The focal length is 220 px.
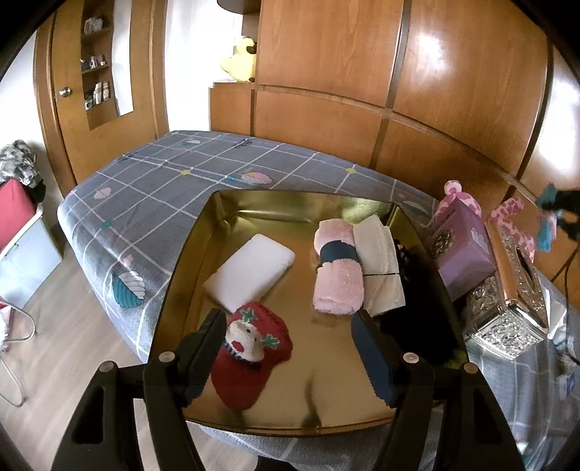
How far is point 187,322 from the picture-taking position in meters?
0.21

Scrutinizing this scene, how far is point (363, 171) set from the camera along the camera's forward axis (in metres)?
0.49

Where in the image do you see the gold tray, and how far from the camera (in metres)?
(189, 261), 0.225 metres

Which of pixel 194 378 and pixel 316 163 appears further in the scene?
pixel 316 163

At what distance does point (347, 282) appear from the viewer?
0.707 ft

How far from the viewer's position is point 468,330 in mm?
191

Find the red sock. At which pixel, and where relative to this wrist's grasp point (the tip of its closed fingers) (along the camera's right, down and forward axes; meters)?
(253,358), offset (-0.028, 0.052, 0.036)

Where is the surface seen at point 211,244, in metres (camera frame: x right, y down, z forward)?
(-0.104, -0.011, 0.288)

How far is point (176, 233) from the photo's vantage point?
305 millimetres

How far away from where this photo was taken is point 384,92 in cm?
39.2

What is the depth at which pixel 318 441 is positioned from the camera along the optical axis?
0.458 feet

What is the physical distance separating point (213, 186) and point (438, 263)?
1.301ft

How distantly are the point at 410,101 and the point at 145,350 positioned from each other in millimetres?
676

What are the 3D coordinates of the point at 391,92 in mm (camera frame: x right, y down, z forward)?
(245, -380, 382)

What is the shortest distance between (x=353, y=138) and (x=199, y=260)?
491 mm

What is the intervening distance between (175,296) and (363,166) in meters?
0.55

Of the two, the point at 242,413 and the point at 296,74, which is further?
the point at 296,74

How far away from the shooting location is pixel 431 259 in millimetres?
230

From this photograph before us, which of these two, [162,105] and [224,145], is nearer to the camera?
[224,145]
